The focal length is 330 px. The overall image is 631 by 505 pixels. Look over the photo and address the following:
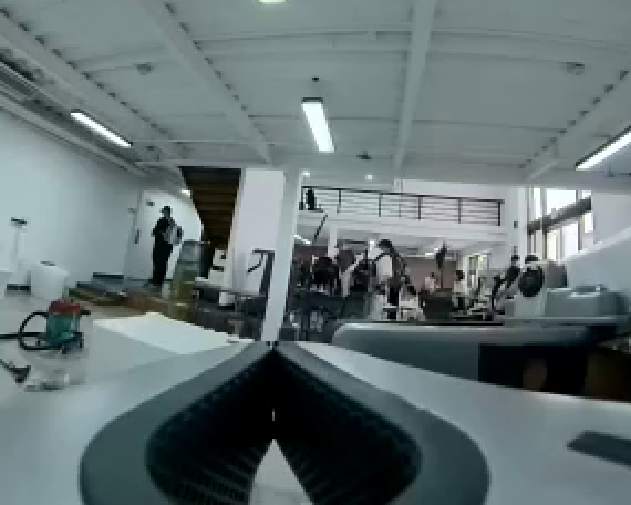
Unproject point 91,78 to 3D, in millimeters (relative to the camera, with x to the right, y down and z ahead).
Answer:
(-2676, -2000, 3102)

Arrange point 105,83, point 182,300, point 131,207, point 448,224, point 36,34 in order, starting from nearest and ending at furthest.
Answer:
1. point 36,34
2. point 105,83
3. point 182,300
4. point 131,207
5. point 448,224

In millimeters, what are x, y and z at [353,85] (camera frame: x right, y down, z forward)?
(407, -1638, 3048)

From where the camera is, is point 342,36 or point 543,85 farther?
point 543,85

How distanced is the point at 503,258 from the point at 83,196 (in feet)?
31.987

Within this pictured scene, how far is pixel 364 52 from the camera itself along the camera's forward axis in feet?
8.197

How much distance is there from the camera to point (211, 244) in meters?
6.754

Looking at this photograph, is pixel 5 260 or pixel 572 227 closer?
pixel 5 260

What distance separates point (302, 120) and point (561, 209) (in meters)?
6.790

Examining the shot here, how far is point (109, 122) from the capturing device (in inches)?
166.15

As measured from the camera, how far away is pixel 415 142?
4.281 m

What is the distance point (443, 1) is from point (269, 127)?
285.1 cm

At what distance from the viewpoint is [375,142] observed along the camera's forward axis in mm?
4424

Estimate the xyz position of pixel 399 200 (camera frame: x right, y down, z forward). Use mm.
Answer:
(2039, -1210, 7975)

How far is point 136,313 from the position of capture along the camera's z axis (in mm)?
4985

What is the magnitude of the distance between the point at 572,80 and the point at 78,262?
7523 mm

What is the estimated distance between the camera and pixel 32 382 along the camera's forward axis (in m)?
1.901

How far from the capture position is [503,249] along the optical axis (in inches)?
333.76

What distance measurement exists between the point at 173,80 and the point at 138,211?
4056mm

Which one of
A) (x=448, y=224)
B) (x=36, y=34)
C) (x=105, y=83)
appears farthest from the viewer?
(x=448, y=224)

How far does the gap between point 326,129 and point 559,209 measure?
22.629 feet

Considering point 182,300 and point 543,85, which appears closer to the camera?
point 543,85

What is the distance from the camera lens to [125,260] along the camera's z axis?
658.6 cm
